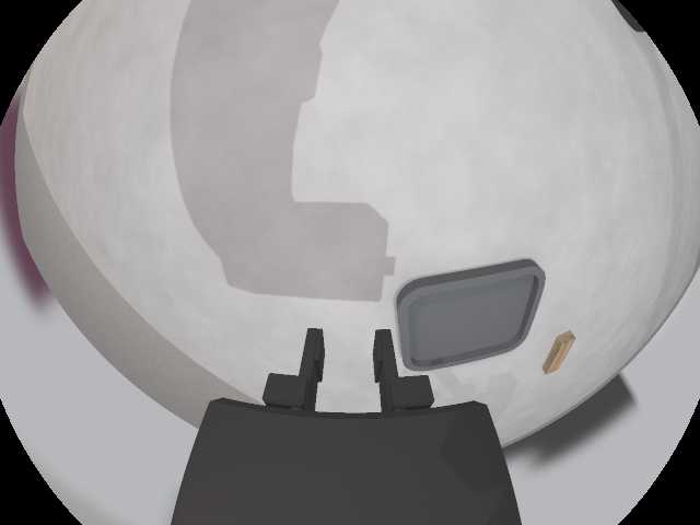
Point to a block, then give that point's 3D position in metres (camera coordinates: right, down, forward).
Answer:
(558,352), at (0.263, 0.114, 0.196)

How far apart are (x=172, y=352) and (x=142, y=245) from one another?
1852mm

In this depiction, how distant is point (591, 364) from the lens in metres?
0.25

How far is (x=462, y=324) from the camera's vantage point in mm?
188

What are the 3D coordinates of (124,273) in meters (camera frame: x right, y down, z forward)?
(-0.283, 0.014, 0.195)

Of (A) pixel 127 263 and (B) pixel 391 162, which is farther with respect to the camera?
(A) pixel 127 263

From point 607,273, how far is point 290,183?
348 millimetres

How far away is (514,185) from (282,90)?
0.17 metres

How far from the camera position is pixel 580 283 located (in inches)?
6.40

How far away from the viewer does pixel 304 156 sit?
132 mm

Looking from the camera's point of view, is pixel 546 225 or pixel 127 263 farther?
pixel 127 263

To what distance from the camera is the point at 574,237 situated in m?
0.14

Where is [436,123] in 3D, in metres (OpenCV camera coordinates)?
(0.052, -0.084, 0.116)

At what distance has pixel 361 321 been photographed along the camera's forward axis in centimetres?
19.5

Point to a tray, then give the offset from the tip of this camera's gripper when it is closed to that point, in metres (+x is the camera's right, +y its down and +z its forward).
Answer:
(467, 314), offset (0.103, 0.002, 0.060)

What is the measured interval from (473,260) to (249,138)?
0.18m

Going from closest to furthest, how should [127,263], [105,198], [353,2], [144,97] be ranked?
[353,2]
[144,97]
[105,198]
[127,263]

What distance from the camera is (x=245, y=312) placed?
20.0 cm

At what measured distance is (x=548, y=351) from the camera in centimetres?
21.6
